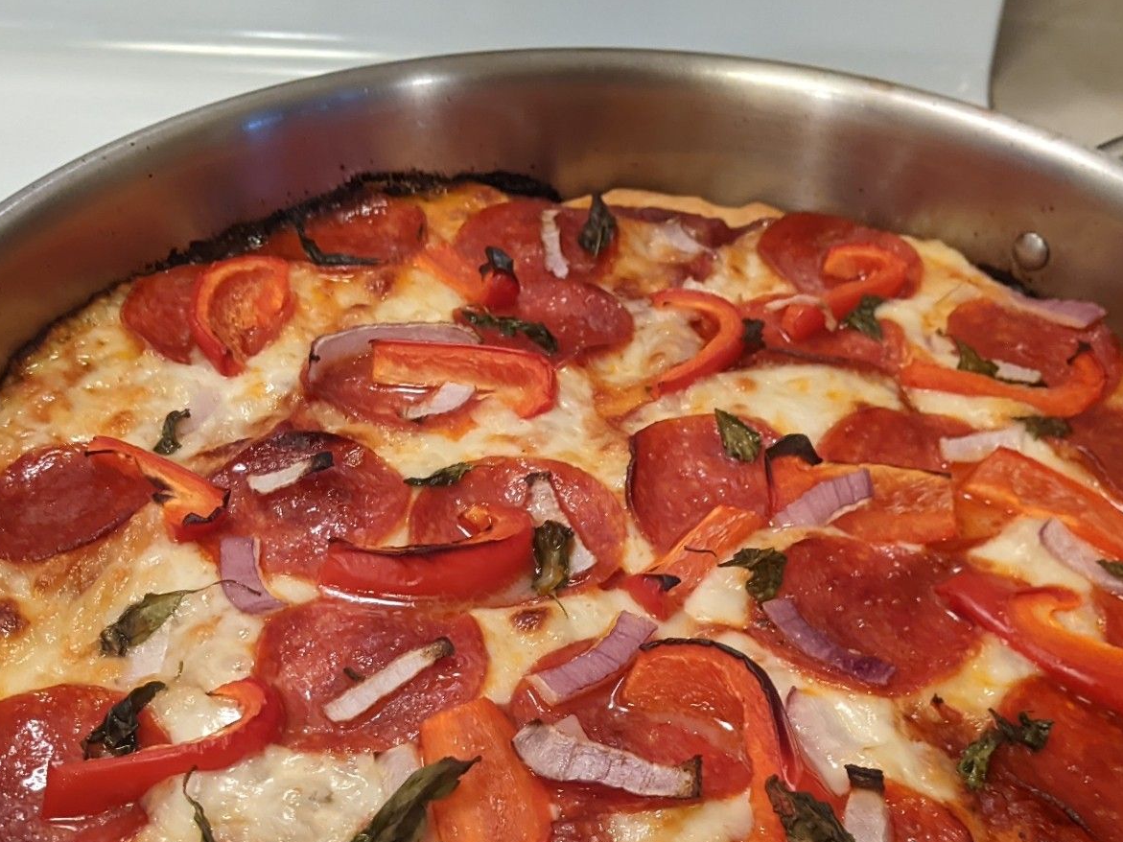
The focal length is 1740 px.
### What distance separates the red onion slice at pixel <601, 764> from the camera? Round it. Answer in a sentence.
The red onion slice at pixel <601, 764> sits 0.33 m from the camera.

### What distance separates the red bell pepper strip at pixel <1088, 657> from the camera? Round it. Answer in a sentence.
The red bell pepper strip at pixel <1088, 657> sits 0.36 m from the camera.

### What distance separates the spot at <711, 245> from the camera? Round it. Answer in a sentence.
The spot at <711, 245> sits 0.47 m from the camera.

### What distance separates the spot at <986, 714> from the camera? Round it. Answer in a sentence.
The spot at <986, 714> sits 0.36 m from the camera.

